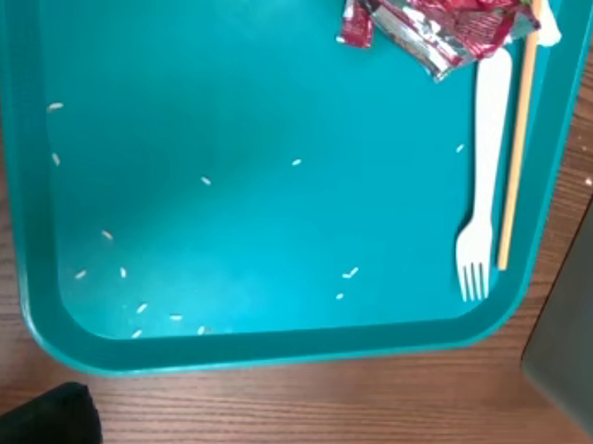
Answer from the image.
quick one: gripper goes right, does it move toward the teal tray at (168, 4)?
no
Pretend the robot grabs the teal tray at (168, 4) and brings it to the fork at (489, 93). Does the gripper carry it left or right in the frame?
right
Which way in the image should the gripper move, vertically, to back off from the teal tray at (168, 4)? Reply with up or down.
down
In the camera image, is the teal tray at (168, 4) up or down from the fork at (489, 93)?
up
